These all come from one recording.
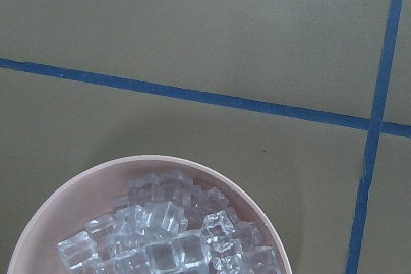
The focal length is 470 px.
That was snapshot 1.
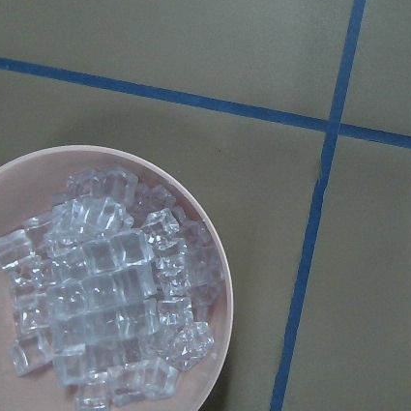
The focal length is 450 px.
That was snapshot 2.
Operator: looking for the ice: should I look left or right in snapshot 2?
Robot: Left
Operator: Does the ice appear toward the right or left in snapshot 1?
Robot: Left
